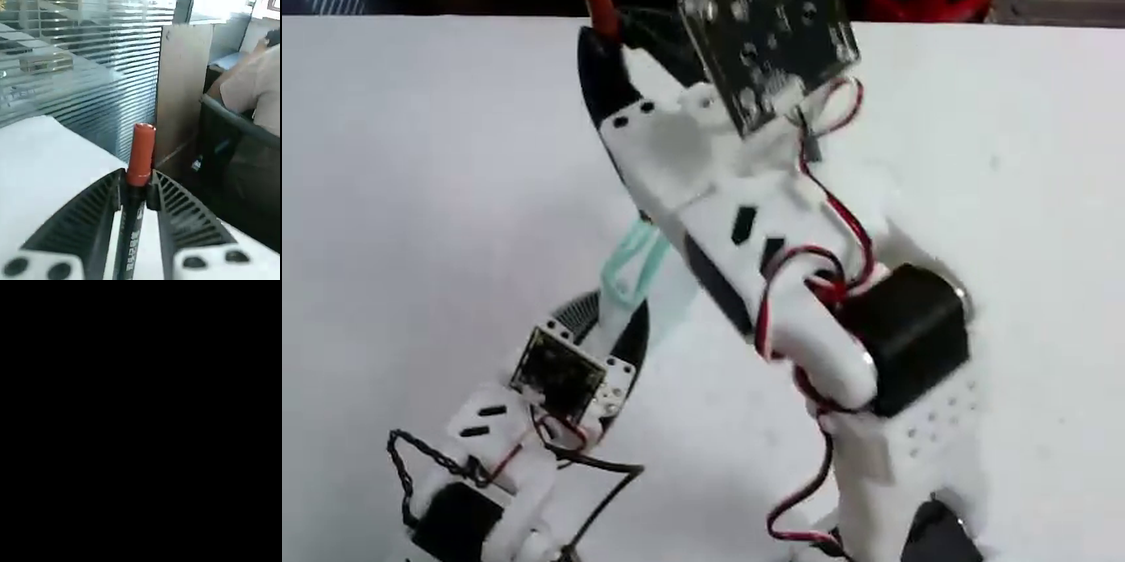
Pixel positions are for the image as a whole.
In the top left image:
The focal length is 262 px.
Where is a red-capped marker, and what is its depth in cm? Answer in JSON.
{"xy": [141, 146], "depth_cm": 12.9}
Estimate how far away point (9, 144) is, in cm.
64.5
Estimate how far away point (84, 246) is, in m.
0.083
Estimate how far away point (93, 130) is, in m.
0.976
